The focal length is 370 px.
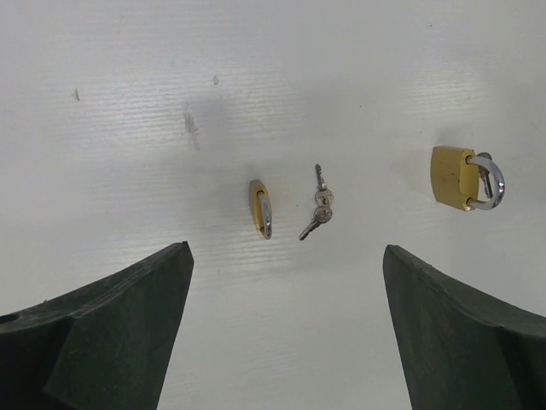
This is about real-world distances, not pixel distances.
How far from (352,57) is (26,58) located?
219 millimetres

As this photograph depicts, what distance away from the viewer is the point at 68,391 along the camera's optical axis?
0.074m

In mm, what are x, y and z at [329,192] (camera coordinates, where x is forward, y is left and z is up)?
(295, -46, 10)

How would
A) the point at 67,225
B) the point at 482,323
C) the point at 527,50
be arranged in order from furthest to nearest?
the point at 527,50
the point at 67,225
the point at 482,323

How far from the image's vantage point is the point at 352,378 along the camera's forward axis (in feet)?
1.119

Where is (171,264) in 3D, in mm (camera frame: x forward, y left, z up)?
(129, 35, -20)

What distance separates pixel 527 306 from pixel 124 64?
0.422 meters

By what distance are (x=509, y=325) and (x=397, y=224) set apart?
254 millimetres

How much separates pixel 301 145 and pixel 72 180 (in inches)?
6.45

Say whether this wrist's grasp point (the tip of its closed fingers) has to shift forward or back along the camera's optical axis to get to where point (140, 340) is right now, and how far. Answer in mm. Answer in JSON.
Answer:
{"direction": "back", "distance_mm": 44}

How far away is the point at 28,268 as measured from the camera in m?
0.274

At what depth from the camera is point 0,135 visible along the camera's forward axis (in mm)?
253

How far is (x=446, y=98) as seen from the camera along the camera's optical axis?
294mm

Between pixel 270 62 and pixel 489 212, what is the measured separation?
23.4cm

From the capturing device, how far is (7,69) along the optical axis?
245 mm

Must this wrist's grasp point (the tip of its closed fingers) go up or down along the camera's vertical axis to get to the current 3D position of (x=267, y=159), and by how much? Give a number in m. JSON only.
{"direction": "up", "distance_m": 0.053}

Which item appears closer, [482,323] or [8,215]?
[482,323]

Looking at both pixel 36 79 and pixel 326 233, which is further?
pixel 326 233

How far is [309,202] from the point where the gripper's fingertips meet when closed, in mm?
149

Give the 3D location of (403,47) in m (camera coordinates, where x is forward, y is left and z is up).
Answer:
(0.279, -0.101, 0.122)

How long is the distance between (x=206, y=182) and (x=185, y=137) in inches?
1.38

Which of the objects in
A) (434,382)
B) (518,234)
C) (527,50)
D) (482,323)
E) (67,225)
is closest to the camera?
(482,323)

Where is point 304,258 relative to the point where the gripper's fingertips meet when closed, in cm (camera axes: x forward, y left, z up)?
(15.7, -2.0, -2.6)

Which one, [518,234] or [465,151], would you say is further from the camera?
[518,234]

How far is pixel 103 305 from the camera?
8.7 centimetres

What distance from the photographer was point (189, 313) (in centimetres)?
30.1

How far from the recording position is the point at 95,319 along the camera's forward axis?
0.084 m
